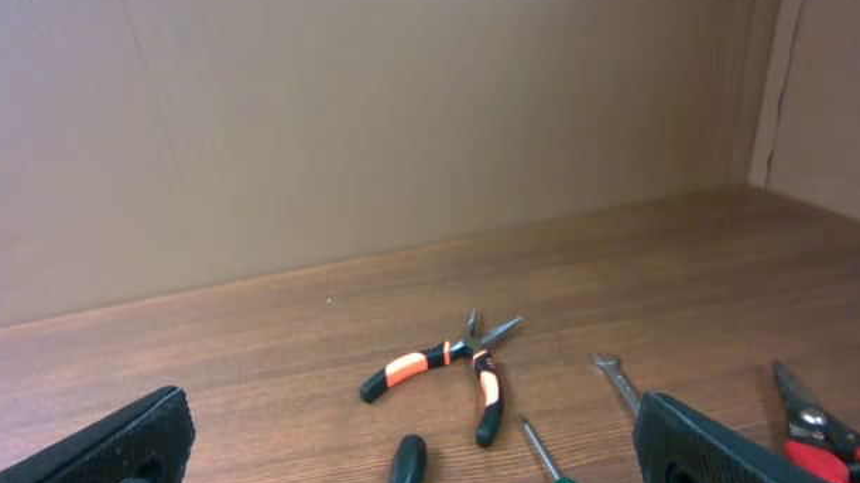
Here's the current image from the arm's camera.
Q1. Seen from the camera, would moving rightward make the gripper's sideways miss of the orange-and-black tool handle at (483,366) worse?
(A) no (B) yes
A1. A

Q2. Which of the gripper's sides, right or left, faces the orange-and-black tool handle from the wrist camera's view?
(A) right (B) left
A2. A

